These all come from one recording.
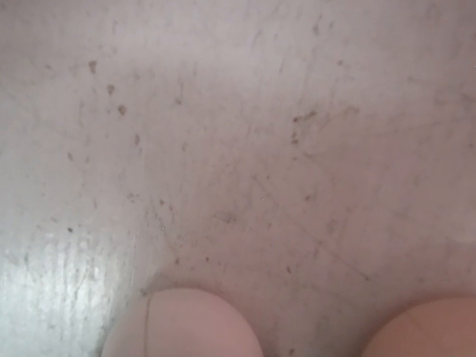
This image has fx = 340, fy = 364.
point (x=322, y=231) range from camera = 89 mm.
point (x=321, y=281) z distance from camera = 91 mm.
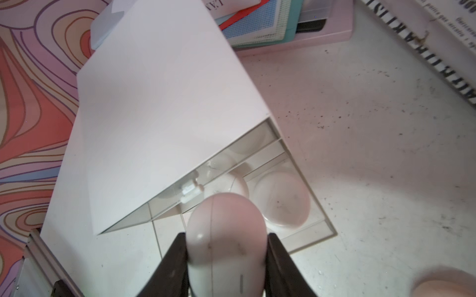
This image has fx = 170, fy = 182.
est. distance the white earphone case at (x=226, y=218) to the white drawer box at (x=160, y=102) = 90 mm.
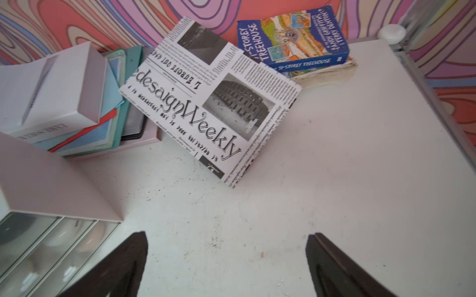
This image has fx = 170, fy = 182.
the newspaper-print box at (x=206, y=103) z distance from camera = 273 mm.
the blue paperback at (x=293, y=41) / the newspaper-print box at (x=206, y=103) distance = 219 mm.
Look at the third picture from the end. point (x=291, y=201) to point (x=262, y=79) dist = 28 mm.
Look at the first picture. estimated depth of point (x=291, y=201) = 87 mm.
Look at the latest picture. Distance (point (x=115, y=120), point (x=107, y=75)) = 121 mm.
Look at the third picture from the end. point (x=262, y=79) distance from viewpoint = 81 mm.
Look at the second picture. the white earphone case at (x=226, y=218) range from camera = 79 mm.
